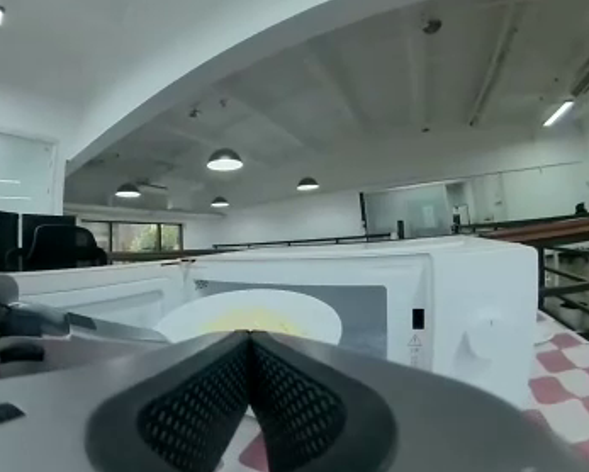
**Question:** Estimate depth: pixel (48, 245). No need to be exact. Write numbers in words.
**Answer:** eighty-four centimetres

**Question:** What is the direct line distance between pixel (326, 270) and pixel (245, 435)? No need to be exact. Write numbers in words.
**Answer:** twenty-seven centimetres

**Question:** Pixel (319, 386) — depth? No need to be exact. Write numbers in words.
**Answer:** seven centimetres

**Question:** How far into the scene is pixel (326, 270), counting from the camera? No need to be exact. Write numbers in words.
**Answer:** thirty centimetres

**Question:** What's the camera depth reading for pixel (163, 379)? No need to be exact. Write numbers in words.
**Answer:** seven centimetres

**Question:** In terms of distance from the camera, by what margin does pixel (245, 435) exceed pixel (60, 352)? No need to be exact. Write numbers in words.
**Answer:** twenty-three centimetres

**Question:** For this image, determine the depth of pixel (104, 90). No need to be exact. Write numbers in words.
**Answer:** one hundred ninety-six centimetres

